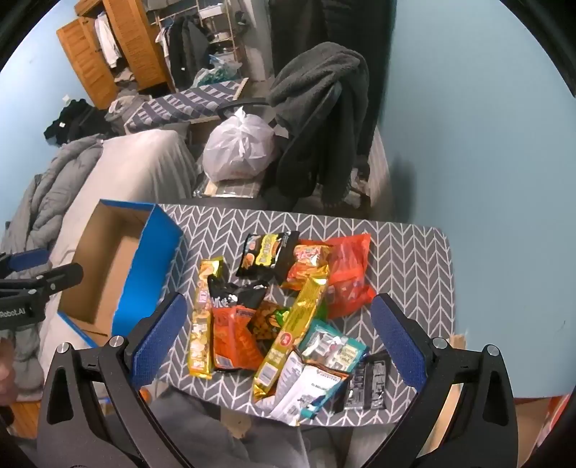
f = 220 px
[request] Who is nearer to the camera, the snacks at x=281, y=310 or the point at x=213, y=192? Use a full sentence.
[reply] When the snacks at x=281, y=310 and the point at x=213, y=192 are compared by distance to the camera, the closer is the snacks at x=281, y=310.
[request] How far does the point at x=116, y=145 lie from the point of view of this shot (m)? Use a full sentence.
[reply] Along the camera's viewing axis, the point at x=116, y=145 is 1.11 meters out.
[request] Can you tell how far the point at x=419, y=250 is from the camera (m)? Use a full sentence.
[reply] In camera coordinates, the point at x=419, y=250 has a depth of 0.36 meters.
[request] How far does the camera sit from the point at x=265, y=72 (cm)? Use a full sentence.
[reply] The estimated depth of the point at x=265, y=72 from the camera is 194 centimeters.
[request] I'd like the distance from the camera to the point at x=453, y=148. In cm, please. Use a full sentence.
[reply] In camera coordinates, the point at x=453, y=148 has a depth of 31 centimeters.
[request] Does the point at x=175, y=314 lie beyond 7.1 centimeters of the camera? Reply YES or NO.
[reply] YES.
